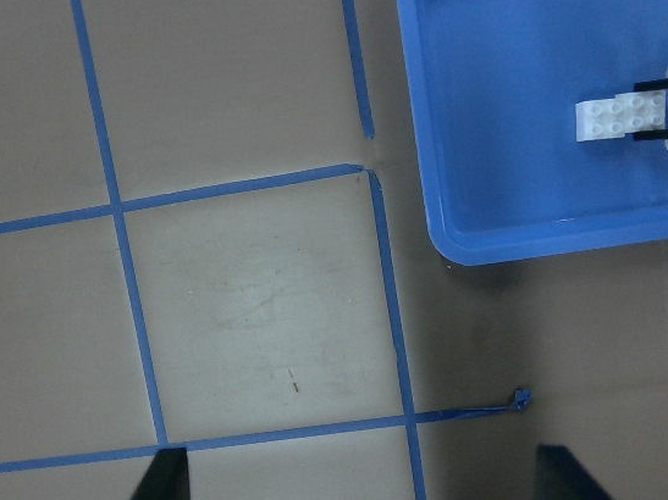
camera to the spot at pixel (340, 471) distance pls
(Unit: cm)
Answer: 54.5 cm
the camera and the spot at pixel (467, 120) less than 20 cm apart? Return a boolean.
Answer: false
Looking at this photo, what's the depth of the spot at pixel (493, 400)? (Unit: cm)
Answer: 52.8 cm
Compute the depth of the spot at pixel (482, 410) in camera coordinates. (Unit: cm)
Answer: 52.9 cm
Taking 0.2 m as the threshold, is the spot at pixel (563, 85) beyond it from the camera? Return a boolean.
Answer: true
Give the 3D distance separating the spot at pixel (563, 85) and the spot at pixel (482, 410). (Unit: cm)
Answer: 29.8 cm
